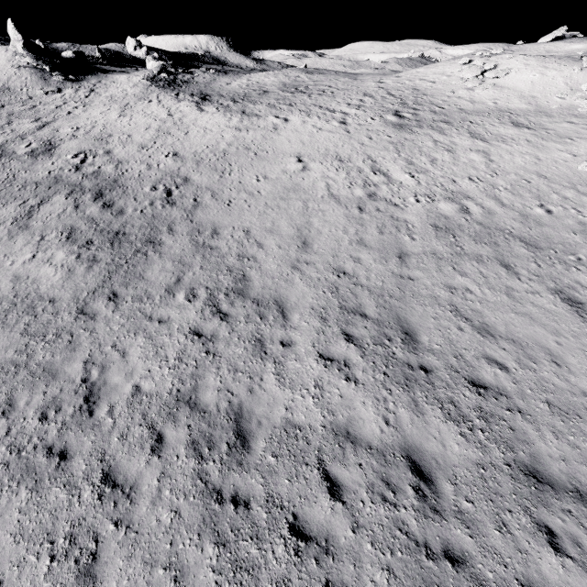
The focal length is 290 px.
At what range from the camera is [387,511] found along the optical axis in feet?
19.3

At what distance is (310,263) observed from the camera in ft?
39.0

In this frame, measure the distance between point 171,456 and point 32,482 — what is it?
2813 millimetres

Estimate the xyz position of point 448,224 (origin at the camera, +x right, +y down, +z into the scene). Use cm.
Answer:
(738, -329, 1394)

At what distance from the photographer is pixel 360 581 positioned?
5.09 meters

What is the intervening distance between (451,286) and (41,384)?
13396 mm

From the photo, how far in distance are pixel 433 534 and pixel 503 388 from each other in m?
4.31

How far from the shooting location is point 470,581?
5102 millimetres

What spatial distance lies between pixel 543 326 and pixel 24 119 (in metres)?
37.2

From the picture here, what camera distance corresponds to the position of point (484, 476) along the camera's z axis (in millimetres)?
6355

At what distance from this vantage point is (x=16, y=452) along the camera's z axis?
6672mm

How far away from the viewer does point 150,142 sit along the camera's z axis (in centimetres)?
2059

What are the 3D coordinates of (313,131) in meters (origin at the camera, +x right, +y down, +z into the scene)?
(1.49, -12.26, 22.22)

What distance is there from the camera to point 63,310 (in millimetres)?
9836

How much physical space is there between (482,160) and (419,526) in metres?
20.0

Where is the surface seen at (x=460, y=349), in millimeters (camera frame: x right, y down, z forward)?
(5066, 1707, 8883)

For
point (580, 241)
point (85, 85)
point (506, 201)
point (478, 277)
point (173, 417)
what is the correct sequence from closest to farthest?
point (173, 417), point (478, 277), point (580, 241), point (506, 201), point (85, 85)

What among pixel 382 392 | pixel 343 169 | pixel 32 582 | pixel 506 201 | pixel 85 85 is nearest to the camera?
pixel 32 582

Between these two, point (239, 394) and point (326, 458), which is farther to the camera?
point (239, 394)

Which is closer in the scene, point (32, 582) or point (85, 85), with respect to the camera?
point (32, 582)

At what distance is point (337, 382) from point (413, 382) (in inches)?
82.5

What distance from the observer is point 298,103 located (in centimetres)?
2728

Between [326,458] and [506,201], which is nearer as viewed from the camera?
[326,458]
